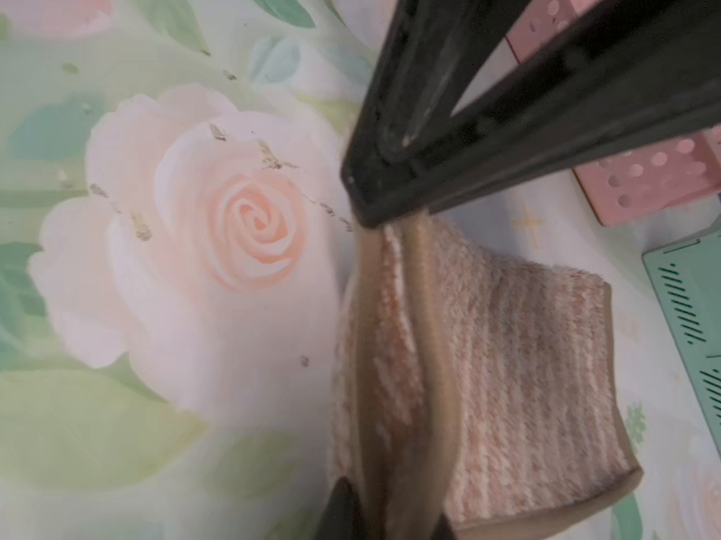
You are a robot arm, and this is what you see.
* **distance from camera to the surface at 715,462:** 29.8 cm.
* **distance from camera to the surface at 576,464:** 19.9 cm.
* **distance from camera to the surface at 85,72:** 13.6 cm.
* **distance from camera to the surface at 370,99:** 8.8 cm.
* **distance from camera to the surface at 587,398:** 21.8 cm.
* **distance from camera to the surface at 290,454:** 13.8 cm.
